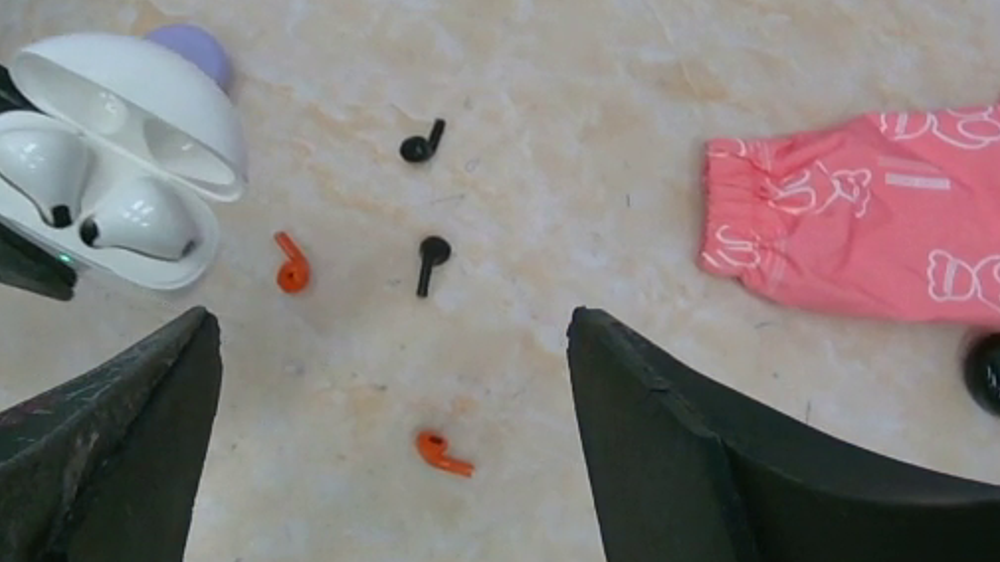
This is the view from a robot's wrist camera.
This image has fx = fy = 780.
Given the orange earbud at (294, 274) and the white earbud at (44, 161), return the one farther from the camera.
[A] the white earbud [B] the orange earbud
B
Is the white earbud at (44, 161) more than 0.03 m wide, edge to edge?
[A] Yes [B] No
B
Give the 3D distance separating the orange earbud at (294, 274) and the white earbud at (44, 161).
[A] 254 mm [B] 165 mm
A
